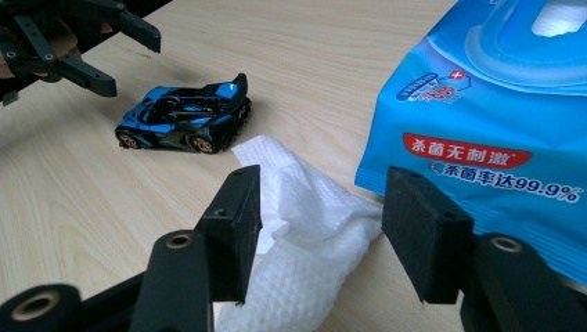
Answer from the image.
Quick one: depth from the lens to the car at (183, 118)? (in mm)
That's 252 millimetres.

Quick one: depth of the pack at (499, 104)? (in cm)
Close to 13.0 centimetres.

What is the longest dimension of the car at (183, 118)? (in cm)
I'd say 12.7 centimetres.

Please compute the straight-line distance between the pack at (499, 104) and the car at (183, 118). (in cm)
approx 21.9 centimetres

